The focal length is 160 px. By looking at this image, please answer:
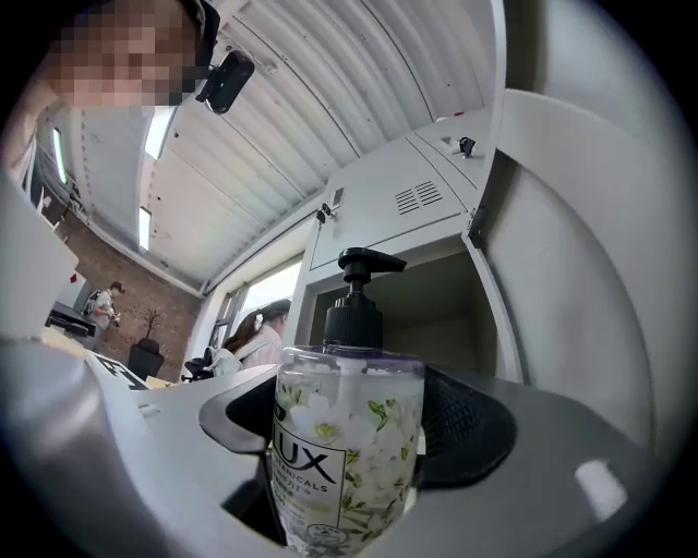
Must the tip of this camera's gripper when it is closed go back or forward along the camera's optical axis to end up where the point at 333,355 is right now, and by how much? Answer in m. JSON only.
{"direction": "back", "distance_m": 0.029}

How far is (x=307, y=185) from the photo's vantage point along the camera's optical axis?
151.9 cm

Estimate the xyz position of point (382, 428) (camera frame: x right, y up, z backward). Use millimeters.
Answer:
(16, -75, -65)

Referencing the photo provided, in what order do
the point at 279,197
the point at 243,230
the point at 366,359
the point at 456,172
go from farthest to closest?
1. the point at 243,230
2. the point at 279,197
3. the point at 456,172
4. the point at 366,359

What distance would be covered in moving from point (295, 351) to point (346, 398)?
0.037 meters

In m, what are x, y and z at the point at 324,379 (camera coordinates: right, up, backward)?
(-0.012, -0.049, -0.073)

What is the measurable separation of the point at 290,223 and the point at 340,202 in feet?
5.014

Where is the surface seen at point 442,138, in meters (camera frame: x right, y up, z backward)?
(0.212, 0.323, -0.279)

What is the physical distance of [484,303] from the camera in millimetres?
226

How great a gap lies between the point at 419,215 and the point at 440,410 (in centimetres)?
21.7

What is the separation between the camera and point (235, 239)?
7.034 ft

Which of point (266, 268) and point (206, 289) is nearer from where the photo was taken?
point (266, 268)

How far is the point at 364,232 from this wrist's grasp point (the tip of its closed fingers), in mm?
196

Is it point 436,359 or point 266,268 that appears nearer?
point 436,359

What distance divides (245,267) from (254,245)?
46.4 cm

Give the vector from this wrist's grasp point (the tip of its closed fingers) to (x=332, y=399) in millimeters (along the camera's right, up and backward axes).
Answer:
(-2, -5, 37)

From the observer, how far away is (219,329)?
2.518 m

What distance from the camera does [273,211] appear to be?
5.855 ft

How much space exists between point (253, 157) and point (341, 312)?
1.866m

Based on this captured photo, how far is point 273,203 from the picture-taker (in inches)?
66.27

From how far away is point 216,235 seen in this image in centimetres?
206.3

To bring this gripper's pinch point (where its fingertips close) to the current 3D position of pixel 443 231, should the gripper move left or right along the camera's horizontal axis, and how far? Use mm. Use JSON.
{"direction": "right", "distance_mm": 117}

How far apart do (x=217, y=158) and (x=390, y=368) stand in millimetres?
2142

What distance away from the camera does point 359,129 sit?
1075mm

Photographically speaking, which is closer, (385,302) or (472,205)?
(472,205)

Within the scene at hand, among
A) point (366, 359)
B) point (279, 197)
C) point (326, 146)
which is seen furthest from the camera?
point (279, 197)

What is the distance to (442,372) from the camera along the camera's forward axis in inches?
3.11
